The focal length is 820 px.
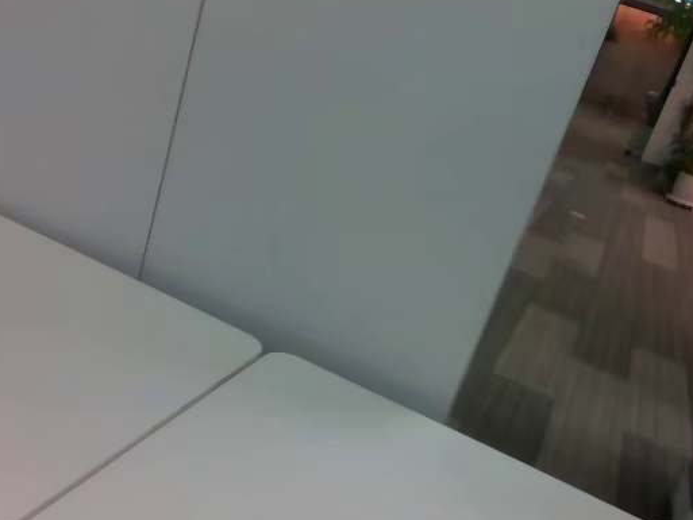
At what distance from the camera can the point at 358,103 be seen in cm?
81.8

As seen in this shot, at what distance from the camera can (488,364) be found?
2779 mm

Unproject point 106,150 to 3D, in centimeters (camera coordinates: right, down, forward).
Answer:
(-27.2, -12.4, 93.0)

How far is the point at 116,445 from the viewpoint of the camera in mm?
643

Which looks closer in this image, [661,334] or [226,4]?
[226,4]

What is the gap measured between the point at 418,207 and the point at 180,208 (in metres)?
0.273

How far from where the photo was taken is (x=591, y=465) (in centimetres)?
233.8

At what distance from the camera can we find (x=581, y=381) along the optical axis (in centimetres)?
287.1

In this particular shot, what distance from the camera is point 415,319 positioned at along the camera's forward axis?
85.4cm

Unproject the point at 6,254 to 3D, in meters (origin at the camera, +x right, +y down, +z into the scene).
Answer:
(-0.372, -0.006, 0.899)

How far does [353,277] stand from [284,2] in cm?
28.6

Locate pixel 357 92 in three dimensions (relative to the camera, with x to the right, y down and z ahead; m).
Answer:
(0.011, -0.166, 0.816)

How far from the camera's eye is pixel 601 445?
2475 mm

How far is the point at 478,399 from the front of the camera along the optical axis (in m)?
2.522

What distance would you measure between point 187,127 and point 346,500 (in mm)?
440

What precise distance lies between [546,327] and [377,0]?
8.698 feet

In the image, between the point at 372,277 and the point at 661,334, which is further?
the point at 661,334

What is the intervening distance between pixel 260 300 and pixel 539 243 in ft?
12.098

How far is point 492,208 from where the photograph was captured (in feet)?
2.627

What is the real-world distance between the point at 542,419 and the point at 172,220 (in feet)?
6.083
